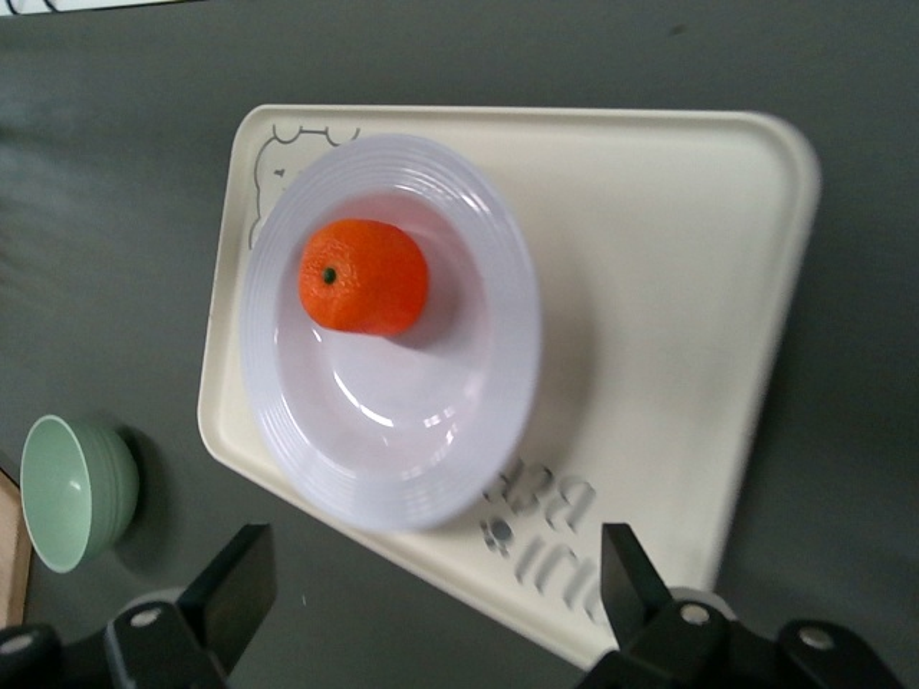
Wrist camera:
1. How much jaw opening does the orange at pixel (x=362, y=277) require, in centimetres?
7.0 centimeters
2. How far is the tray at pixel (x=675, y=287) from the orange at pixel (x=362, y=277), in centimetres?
15.1 centimeters
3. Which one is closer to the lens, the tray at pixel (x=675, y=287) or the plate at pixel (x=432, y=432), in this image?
The tray
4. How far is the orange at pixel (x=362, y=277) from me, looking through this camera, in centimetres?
27.9 centimeters
